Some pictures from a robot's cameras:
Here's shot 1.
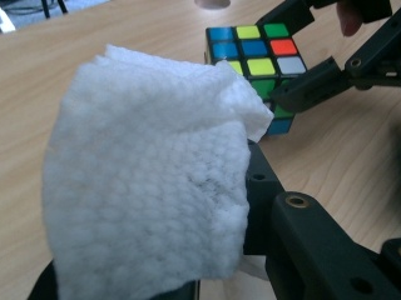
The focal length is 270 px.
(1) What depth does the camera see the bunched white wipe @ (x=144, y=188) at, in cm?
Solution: about 6.2 cm
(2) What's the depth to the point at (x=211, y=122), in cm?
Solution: about 8.0 cm
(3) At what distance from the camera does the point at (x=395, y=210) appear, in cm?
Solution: about 18.9 cm
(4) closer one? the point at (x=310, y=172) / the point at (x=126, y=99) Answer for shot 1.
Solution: the point at (x=126, y=99)
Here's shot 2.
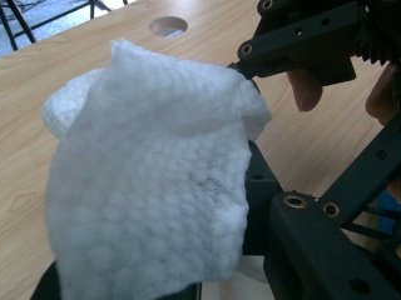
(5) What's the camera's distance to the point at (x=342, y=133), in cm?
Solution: about 24.7 cm
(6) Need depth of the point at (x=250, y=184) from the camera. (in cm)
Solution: about 7.7 cm
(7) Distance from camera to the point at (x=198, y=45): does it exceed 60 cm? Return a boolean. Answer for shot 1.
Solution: false
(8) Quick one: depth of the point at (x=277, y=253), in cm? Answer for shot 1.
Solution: about 7.1 cm
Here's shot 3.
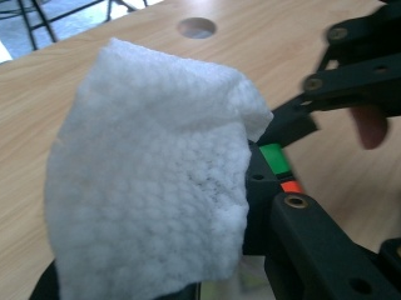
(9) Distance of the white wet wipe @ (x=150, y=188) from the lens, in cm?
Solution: about 6.1 cm
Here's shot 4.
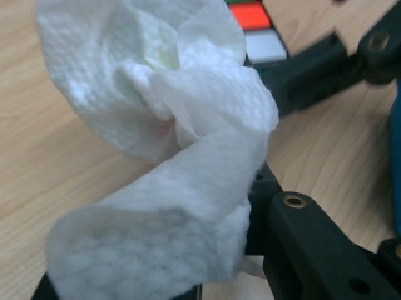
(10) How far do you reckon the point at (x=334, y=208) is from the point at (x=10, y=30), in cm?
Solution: about 28.7 cm
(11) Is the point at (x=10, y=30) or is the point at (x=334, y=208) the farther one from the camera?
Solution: the point at (x=10, y=30)
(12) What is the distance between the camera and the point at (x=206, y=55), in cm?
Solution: about 8.0 cm
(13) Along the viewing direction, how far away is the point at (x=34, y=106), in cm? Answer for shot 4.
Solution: about 18.6 cm
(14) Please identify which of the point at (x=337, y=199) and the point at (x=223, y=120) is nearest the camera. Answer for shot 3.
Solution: the point at (x=223, y=120)
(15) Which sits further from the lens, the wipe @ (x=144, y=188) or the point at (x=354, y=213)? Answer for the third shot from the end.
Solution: the point at (x=354, y=213)
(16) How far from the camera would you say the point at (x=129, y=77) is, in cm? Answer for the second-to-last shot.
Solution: about 6.3 cm
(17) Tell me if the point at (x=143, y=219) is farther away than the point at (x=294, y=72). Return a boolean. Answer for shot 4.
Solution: false
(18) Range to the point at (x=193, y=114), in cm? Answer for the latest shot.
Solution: about 7.0 cm
